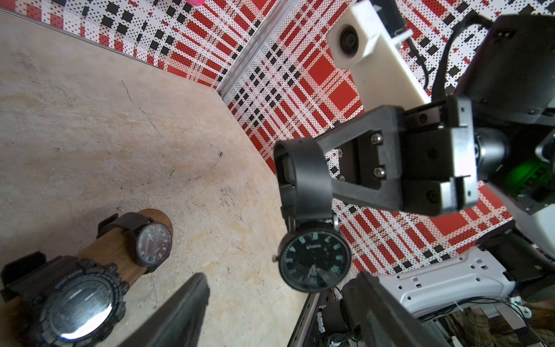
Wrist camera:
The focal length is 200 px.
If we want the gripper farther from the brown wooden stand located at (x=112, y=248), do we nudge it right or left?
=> right
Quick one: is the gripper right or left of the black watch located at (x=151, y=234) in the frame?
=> right
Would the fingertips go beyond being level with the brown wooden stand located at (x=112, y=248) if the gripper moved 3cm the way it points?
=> No.
